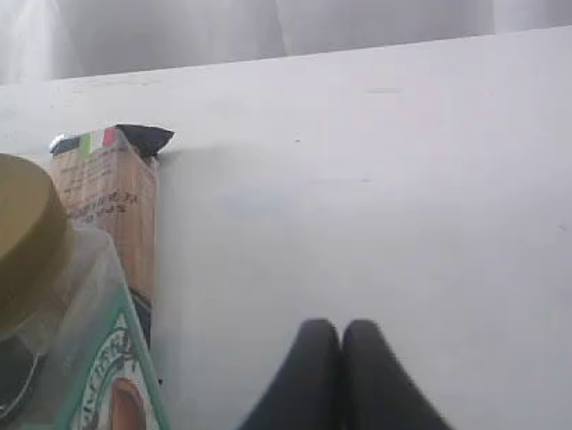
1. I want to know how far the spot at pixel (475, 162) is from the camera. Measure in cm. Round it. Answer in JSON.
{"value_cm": 51}
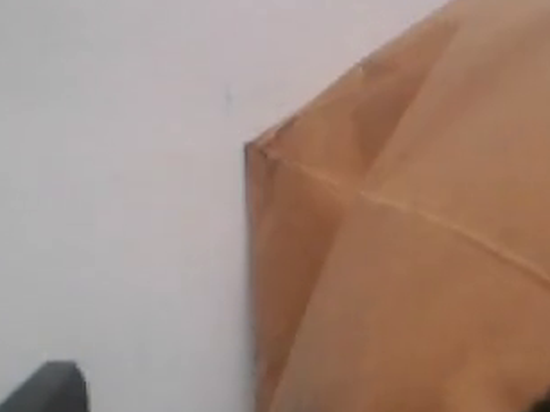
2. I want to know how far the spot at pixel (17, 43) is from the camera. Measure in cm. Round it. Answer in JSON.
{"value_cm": 31}
